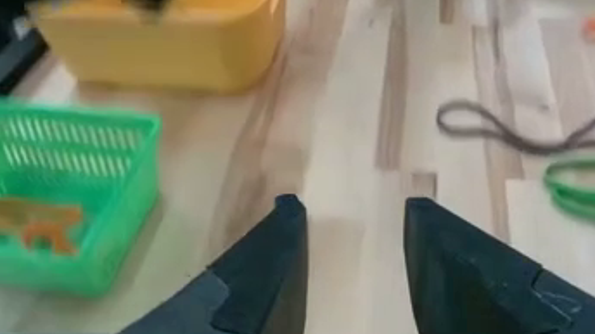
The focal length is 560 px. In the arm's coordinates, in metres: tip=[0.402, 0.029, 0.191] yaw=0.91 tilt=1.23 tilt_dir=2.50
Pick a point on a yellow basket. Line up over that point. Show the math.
Yellow basket: at (203, 47)
Going straight down, the gripper lands: below the image
Error right in the image: about -0.094 m
Error up in the image: about 0.283 m
Image right, in the arm's axes = (cos(yaw), sin(yaw)) = (cos(0.91), sin(0.91)) = (0.614, 0.790)
Image up, in the arm's axes = (-sin(yaw), cos(yaw)) = (-0.790, 0.614)
Move = error right * image right + error up * image up = -0.094 * (0.614, 0.790) + 0.283 * (-0.790, 0.614) = (-0.281, 0.100) m
Goal = tip + move = (0.402, 0.029) + (-0.281, 0.100) = (0.121, 0.129) m
Length of the move = sqrt((-0.281)^2 + 0.100^2) = 0.298 m
Lined up to begin with (within 0.02 m)? 0.298 >= 0.02, so no
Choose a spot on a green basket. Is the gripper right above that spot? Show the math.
Green basket: at (2, 149)
Going straight down, the gripper lands: below the image
Error right in the image: about -0.239 m
Error up in the image: about 0.224 m
Image right, in the arm's axes = (cos(yaw), sin(yaw)) = (cos(0.91), sin(0.91)) = (0.614, 0.790)
Image up, in the arm's axes = (-sin(yaw), cos(yaw)) = (-0.790, 0.614)
Move = error right * image right + error up * image up = -0.239 * (0.614, 0.790) + 0.224 * (-0.790, 0.614) = (-0.324, -0.051) m
Goal = tip + move = (0.402, 0.029) + (-0.324, -0.051) = (0.078, -0.022) m
Length of the move = sqrt((-0.324)^2 + (-0.051)^2) = 0.328 m
Lined up (within 0.02 m)? 0.328 >= 0.02, so no
